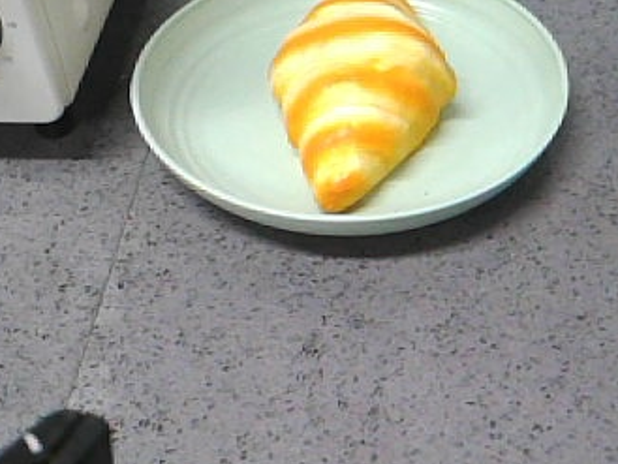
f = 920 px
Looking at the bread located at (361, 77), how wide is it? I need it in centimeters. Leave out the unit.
8
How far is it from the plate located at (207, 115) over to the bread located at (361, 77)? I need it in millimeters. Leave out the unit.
86
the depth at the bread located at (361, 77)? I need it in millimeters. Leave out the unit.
389
